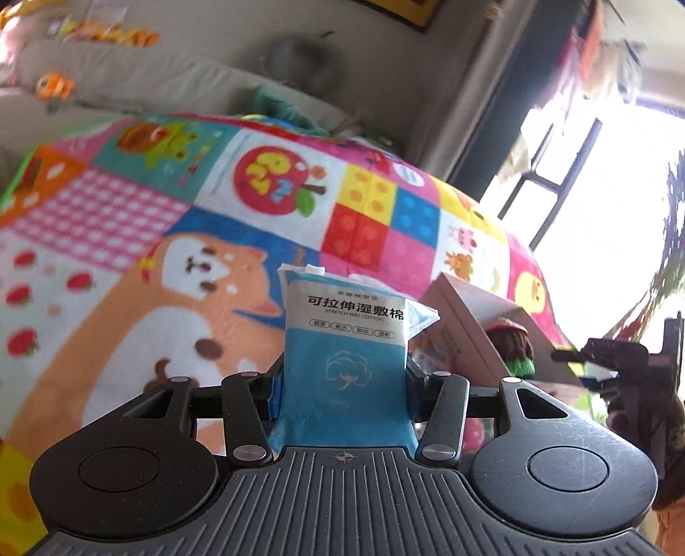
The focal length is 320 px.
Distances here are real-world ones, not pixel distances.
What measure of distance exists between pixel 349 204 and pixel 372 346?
417 mm

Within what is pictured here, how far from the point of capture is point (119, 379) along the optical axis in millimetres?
166

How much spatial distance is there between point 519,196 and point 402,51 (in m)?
2.42

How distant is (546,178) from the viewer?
8.268 feet

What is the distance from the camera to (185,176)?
41.3 cm

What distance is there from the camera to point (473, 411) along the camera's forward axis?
90 millimetres

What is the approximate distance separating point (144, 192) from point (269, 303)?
0.27 meters

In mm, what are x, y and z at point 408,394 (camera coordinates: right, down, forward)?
(24, 41, 111)

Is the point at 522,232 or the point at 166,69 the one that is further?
the point at 522,232

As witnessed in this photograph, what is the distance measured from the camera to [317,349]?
0.12m

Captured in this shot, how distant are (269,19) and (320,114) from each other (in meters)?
0.56

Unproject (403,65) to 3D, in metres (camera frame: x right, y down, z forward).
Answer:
(0.261, -0.949, 1.144)

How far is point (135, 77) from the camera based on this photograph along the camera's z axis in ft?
2.79

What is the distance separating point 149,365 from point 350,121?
1.12m

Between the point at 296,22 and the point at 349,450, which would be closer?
the point at 349,450

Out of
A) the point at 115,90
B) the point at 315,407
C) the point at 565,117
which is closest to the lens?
the point at 315,407

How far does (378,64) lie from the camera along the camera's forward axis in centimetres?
113.2

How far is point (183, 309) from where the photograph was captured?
9.79 inches

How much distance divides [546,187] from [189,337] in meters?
3.19

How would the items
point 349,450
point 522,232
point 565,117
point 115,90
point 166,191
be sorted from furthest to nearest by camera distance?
point 522,232 > point 565,117 > point 115,90 > point 166,191 > point 349,450

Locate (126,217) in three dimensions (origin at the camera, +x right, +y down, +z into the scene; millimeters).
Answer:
(-273, -83, 328)

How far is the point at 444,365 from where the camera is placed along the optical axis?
33.2 centimetres

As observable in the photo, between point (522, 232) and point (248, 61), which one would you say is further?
point (522, 232)
